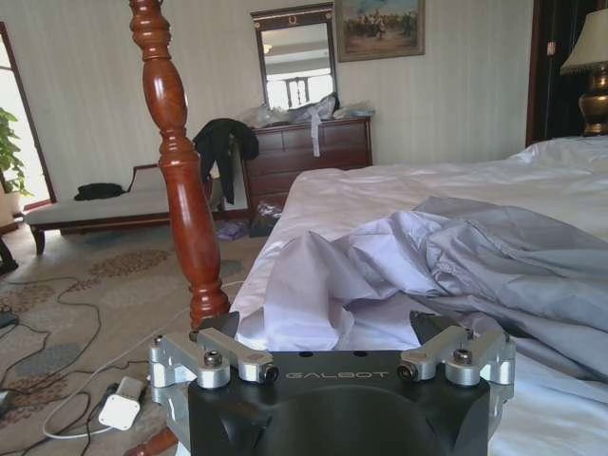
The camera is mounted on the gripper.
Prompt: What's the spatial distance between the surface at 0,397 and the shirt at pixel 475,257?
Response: 1.67 m

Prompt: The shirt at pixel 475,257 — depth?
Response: 0.44 m

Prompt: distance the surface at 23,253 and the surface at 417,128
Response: 3.98 m

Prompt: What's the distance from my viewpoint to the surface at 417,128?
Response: 3.70 m

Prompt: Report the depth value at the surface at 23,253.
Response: 3.50 m

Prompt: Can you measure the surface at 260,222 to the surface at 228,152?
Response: 0.67 m

